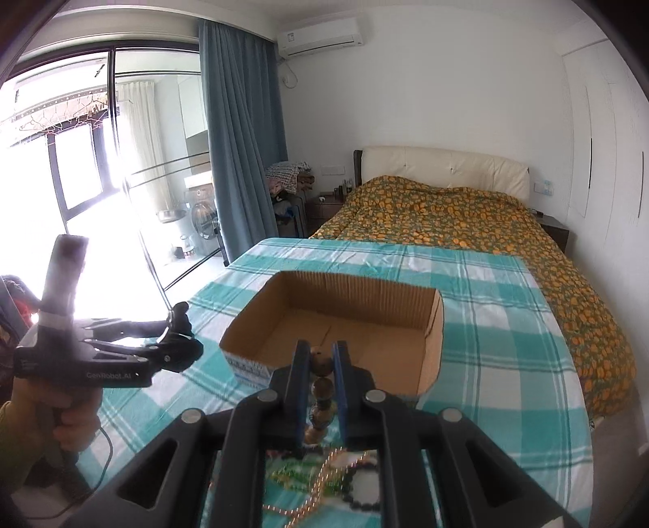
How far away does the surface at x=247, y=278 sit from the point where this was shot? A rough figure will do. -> 65 cm
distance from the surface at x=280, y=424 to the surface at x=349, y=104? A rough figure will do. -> 266 cm
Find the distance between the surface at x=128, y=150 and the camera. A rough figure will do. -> 194 cm
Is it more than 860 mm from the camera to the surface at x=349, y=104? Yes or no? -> Yes
